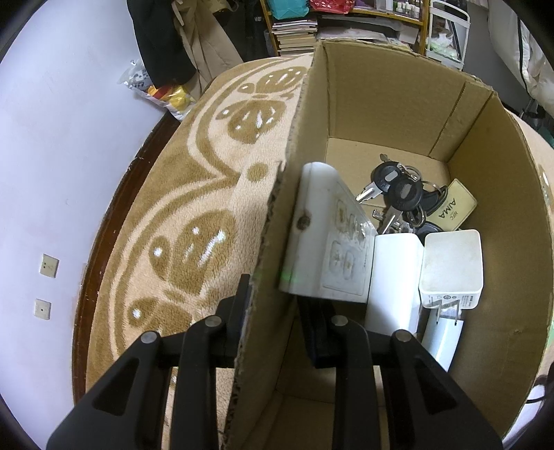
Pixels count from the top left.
> Tell me how far into the scene the spot at [234, 142] sits, measured from the camera. Reply in plain English.
From where the picture was taken, the spot at [234, 142] is about 25.5 cm away.
> Say how far the spot at [334, 57] is from the spot at [234, 142]. Reply in plain English.
From the spot at [334, 57] to the spot at [234, 142] it is 17.2 cm.
> At what distance from the camera does the spot at [334, 57] appear? Reply in plain English.
In camera coordinates, the spot at [334, 57] has a depth of 11.1 cm.
